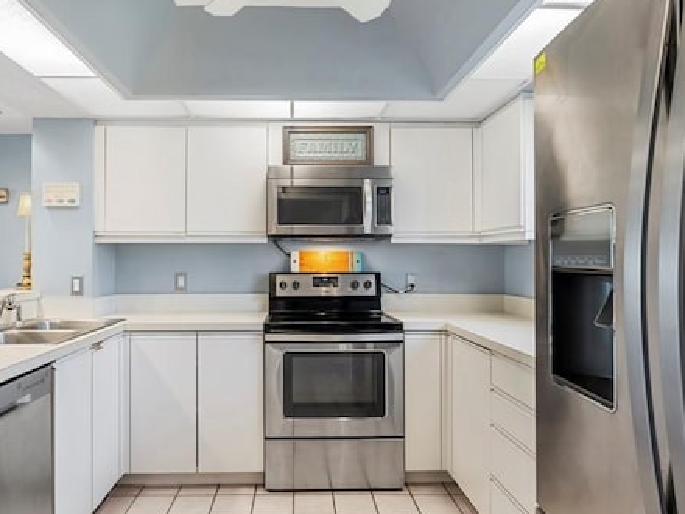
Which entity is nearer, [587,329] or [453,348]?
[587,329]

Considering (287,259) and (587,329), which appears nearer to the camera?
(587,329)

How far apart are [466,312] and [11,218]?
353 centimetres

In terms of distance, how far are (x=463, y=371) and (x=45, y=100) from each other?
2573mm

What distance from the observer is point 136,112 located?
2735mm

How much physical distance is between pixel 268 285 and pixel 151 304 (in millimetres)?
783

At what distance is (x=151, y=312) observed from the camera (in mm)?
3126

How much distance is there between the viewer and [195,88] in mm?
2591

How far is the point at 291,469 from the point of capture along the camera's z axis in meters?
2.64

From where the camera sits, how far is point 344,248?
3247mm

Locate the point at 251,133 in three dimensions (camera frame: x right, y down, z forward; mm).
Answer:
(-556, -749, 2943)

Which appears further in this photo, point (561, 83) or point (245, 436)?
point (245, 436)

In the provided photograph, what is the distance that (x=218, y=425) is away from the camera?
8.67 feet

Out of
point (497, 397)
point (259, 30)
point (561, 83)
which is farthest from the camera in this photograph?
point (259, 30)

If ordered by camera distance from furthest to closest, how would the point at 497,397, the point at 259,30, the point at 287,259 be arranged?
the point at 287,259, the point at 259,30, the point at 497,397

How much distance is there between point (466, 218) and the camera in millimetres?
3109

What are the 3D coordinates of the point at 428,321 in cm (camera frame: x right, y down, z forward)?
(47, 35, 278)

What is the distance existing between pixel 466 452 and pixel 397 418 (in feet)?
1.27

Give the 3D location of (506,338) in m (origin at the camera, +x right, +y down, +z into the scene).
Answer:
(0.70, 0.35, 2.21)

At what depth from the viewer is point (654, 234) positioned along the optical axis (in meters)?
0.75

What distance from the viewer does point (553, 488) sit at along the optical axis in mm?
1189

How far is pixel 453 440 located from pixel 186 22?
2.62 metres

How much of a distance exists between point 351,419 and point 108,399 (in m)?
1.25
